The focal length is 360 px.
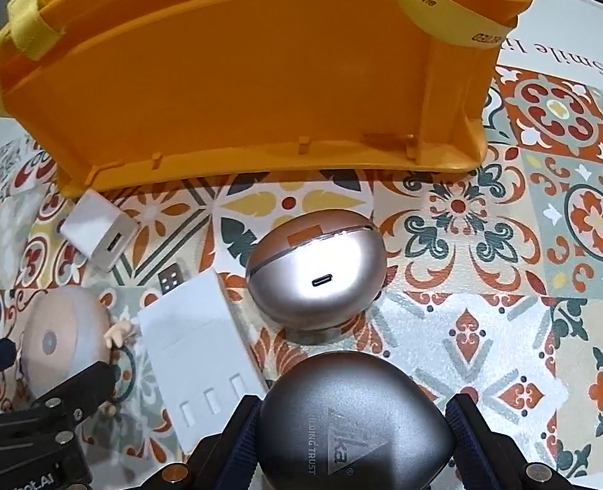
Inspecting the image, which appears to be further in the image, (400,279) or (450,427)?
(400,279)

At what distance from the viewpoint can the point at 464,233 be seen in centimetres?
17.5

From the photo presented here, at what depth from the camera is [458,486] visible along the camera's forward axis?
0.120 metres

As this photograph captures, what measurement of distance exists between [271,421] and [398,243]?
113 millimetres

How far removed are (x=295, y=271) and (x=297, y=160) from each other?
0.237 ft

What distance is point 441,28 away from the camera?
104mm

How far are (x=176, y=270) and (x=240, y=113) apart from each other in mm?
86

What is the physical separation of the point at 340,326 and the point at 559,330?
4.33 inches

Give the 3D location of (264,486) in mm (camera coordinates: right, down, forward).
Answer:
(-20, 106, 136)

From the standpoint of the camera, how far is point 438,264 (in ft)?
0.554

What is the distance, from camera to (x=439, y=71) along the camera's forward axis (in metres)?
0.131

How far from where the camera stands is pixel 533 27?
0.269 metres

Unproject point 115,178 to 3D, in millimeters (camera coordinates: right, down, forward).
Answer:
(-125, -49, 219)

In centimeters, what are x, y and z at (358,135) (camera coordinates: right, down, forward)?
(2.9, -6.0, 18.8)

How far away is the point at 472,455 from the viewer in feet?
0.247

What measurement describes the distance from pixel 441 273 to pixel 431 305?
17mm

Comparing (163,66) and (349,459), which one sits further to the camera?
(163,66)

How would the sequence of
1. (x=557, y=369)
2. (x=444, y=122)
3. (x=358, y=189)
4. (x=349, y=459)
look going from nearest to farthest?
(x=349, y=459)
(x=557, y=369)
(x=444, y=122)
(x=358, y=189)

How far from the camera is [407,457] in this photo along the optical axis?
0.082 m

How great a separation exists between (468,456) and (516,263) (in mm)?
116

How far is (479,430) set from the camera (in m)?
0.079

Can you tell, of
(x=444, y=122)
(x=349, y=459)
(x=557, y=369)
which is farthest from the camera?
(x=444, y=122)

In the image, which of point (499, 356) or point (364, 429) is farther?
point (499, 356)
